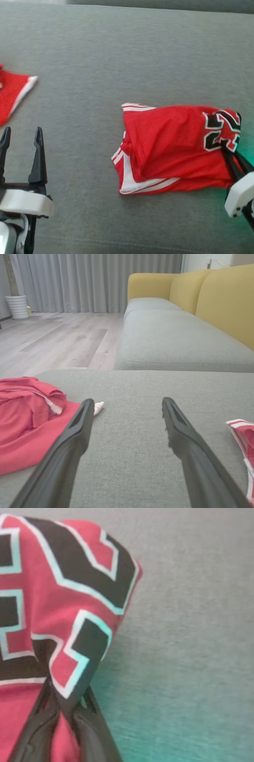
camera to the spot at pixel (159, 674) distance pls 12.6 cm
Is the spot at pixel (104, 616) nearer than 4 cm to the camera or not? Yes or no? no
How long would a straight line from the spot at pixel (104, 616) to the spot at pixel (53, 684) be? 3.2 cm
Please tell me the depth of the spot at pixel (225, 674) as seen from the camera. 12.9 cm
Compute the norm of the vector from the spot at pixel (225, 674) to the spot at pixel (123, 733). 6.1 cm
